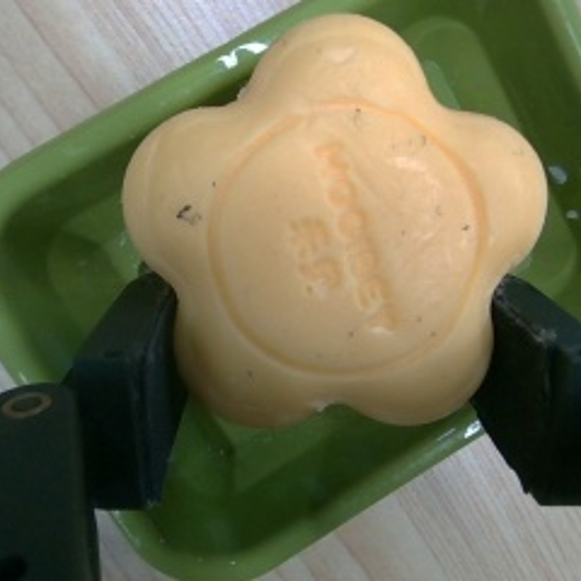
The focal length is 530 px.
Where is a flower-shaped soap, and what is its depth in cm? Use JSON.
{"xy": [335, 199], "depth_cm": 6.6}
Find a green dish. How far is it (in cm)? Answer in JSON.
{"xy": [267, 487], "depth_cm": 11.4}
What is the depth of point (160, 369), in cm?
7.3
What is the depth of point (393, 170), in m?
0.07
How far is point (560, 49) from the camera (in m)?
0.10
